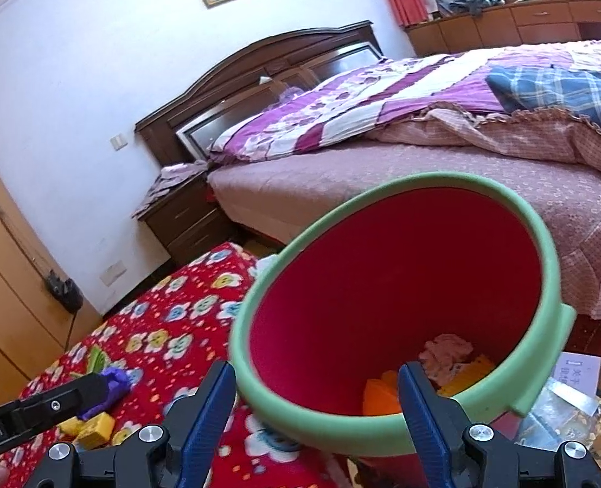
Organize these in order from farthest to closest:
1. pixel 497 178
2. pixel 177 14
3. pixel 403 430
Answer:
pixel 177 14
pixel 497 178
pixel 403 430

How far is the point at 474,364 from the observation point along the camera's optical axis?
0.34m

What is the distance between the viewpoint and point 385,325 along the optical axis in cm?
37.8

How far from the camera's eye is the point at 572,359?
11.88 inches

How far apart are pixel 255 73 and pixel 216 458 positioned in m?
2.37

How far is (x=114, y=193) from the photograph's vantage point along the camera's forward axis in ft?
6.06

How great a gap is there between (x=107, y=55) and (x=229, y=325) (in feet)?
7.25

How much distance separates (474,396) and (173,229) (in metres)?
1.82

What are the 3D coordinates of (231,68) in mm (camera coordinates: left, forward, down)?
(474, 2029, -1205)

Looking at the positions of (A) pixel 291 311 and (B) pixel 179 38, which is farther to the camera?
(B) pixel 179 38

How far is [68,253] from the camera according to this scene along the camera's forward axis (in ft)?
5.72

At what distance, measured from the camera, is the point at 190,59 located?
6.272 feet

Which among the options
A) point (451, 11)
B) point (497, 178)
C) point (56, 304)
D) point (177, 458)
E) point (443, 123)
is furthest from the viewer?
point (451, 11)

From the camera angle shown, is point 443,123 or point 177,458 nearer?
point 177,458

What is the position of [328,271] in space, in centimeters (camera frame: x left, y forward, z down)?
(-2.8, 33.4, 2.7)

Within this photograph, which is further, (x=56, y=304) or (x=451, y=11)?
(x=451, y=11)

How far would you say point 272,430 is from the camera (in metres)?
0.18

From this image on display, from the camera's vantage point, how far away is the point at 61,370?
434 mm

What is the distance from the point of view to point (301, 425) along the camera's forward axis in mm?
151

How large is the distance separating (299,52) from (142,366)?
249.2cm

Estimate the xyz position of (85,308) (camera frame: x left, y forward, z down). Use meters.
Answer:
(1.310, 1.709, 0.353)

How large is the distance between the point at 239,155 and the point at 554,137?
1.45 m

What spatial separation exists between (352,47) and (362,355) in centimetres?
271.9
